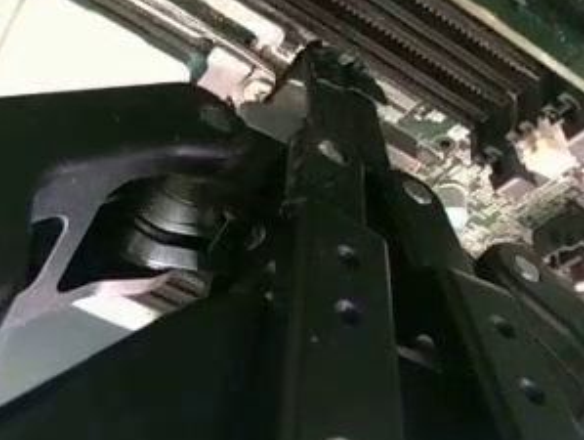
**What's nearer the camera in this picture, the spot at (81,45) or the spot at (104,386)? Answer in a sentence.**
The nearer to the camera, of the spot at (81,45) and the spot at (104,386), is the spot at (104,386).

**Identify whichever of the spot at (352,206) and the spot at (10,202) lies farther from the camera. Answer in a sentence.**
Out of the spot at (352,206) and the spot at (10,202), the one further from the camera is the spot at (352,206).

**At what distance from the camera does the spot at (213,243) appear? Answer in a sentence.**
In this image, the depth of the spot at (213,243) is roughly 111 millimeters.

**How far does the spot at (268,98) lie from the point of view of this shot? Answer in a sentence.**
The distance from the camera to the spot at (268,98) is 159 millimeters.

